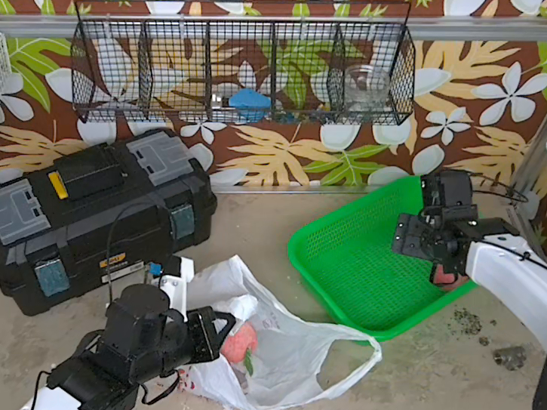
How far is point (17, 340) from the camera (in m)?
0.998
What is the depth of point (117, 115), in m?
1.126
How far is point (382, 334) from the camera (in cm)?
89.9
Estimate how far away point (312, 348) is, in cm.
89.1
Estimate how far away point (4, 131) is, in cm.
114.6
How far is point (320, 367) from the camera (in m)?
0.872
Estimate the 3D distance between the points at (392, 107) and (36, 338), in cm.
76.3
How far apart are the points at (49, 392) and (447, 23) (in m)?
0.880
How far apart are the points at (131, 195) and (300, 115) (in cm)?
32.9
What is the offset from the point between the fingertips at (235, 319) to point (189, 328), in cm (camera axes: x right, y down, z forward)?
-5.9, 0.0, -8.5
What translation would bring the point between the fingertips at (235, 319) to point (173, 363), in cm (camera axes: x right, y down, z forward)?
-7.8, 3.9, -10.9
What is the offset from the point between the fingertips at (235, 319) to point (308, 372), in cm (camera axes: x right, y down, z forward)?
11.8, 9.5, 8.2
